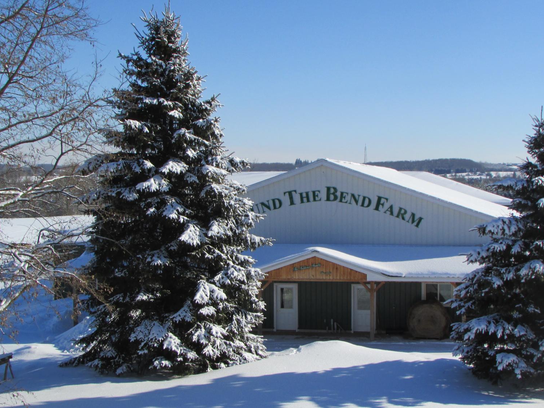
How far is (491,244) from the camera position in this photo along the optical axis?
9.97 m

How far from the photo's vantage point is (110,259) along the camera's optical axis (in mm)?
11332

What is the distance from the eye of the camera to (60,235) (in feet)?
27.3

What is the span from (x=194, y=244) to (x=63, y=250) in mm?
2782

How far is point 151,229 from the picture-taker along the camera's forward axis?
1164cm

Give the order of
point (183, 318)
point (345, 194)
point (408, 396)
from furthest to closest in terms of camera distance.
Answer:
point (345, 194), point (183, 318), point (408, 396)

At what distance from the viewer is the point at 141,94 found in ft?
37.3

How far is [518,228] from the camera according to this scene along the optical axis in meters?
9.81

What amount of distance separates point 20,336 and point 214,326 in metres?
10.3

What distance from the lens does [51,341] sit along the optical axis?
17089mm

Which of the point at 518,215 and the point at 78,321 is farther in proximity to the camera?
the point at 78,321

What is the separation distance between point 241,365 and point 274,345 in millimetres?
4104

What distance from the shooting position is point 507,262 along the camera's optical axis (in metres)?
10.1

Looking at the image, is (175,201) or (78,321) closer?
(175,201)

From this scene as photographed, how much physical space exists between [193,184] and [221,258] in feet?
5.82

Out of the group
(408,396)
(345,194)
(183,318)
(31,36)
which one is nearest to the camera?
(31,36)

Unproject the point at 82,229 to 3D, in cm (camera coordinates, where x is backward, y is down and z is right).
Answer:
(-926, 44, -333)

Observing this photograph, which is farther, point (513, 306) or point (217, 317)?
point (217, 317)

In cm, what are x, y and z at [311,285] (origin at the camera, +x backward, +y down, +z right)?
(-1812, 285, 138)

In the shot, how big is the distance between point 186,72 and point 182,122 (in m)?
1.12

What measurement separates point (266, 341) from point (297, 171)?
6.27 m

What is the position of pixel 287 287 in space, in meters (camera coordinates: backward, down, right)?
(-18.38, 2.94, 0.55)

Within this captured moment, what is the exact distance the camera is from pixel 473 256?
33.0 feet
